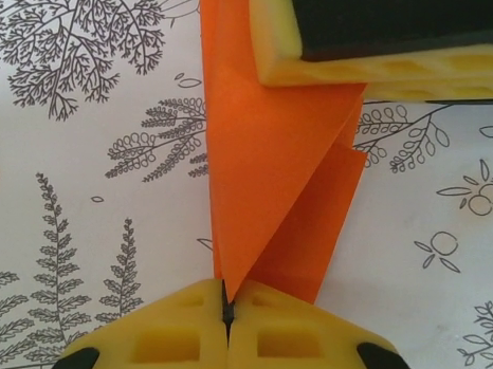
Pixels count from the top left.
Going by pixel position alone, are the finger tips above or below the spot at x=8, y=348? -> above
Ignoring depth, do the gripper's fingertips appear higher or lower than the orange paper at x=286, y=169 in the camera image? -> lower
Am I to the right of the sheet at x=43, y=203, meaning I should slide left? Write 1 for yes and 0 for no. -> 1
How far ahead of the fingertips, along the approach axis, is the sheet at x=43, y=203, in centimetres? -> 2.3 centimetres
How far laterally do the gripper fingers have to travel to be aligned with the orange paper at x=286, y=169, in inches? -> 0.4 inches right
